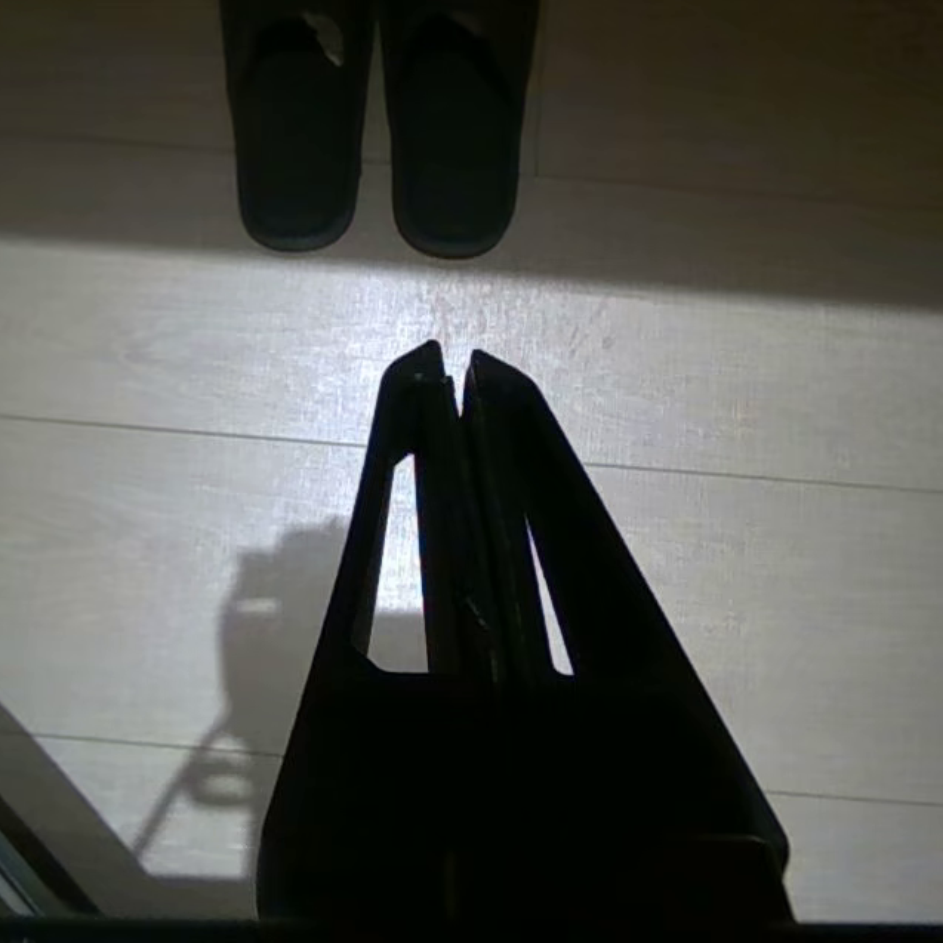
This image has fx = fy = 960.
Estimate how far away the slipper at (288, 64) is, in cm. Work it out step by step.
True size ≈ 9.6 cm
Opposite edges: (227, 64), (369, 64)
Apparent size = 369 - 227 = 142 px
Depth = focal length * true size / apparent size = 960 * 9.6 / 142 = 64.9 cm
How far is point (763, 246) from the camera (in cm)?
64.5
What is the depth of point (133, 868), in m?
0.57
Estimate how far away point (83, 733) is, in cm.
58.7
